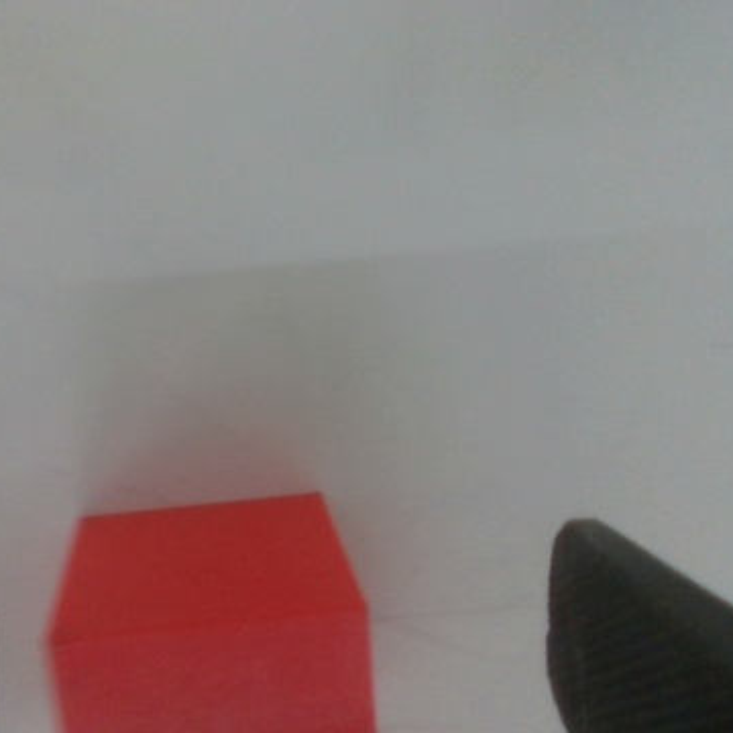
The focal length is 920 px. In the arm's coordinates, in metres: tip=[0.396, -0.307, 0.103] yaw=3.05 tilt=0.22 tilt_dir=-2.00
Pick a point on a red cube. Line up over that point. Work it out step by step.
Red cube: at (206, 640)
Going straight down, the gripper lands at: (250, 450)
Offset right in the image ~ -0.011 m
Offset up in the image ~ -0.017 m
Image right, in the arm's axes = (cos(yaw), sin(yaw)) = (cos(3.05), sin(3.05)) = (-0.996, 0.091)
Image up, in the arm's axes = (-sin(yaw), cos(yaw)) = (-0.091, -0.996)
Move = offset right * image right + offset up * image up = -0.011 * (-0.996, 0.091) + (-0.017) * (-0.091, -0.996) = (0.013, 0.016) m
Target = tip + move = (0.396, -0.307) + (0.013, 0.016) = (0.409, -0.291) m
Distance to move = sqrt(0.013**2 + 0.016**2) = 0.021 m
Lined up already (within 0.02 m)? 0.021 >= 0.02, so no
